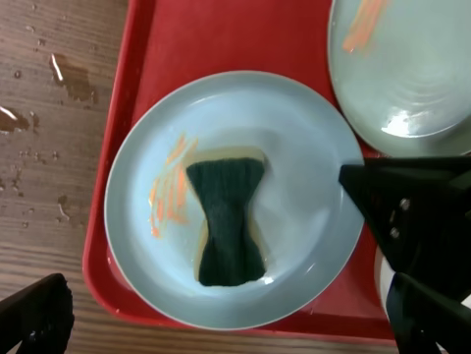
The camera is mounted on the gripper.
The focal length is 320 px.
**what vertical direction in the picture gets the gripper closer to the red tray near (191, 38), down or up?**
up

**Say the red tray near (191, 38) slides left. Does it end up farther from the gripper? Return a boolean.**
True

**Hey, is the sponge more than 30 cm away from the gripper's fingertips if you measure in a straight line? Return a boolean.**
False

